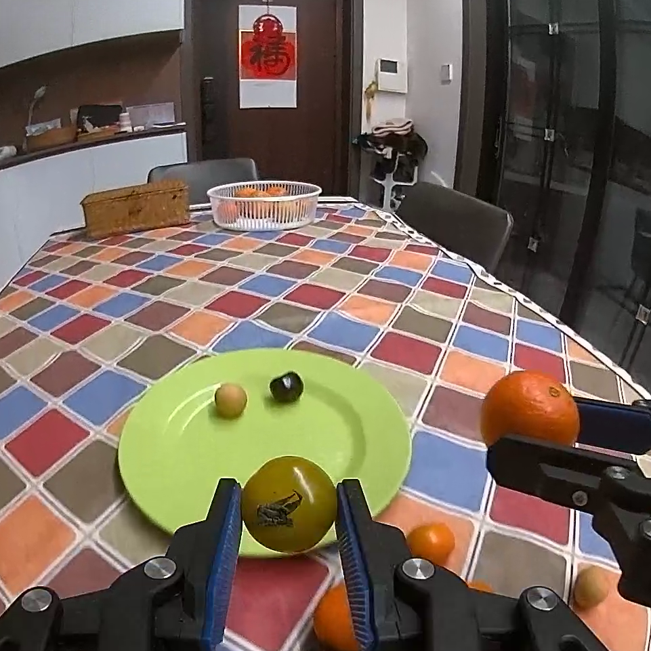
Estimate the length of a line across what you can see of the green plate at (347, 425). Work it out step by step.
Real span ≈ 22.1 cm
Edges: (119, 448), (407, 423)
Span in the image = √((407 − 119)² + (448 − 423)²) = 289 px
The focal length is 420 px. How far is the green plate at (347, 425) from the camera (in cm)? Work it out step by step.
Depth = focal length × real span ÷ span in the image = 420 × 22.1 ÷ 289 = 32.1 cm
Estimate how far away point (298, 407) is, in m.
0.355
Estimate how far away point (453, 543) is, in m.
0.228
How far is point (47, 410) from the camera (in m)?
0.357
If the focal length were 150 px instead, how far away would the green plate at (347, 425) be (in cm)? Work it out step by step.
Depth = focal length × real span ÷ span in the image = 150 × 22.1 ÷ 289 = 11.5 cm
